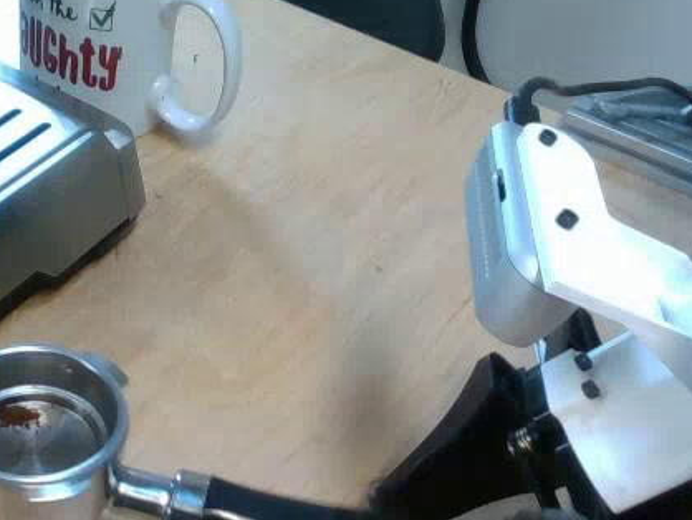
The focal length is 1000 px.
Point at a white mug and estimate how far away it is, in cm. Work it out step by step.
Location: (100, 9)
Edge pixels: (22, 43), (239, 43)
Apparent span = 239 - 22 = 217 px
True span ≈ 11.1 cm
Distance from the camera = focal length * true span / apparent span = 1000 * 11.1 / 217 = 51.2 cm
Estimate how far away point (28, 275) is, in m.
0.416
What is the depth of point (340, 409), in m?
0.425
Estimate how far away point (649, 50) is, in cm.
125.2
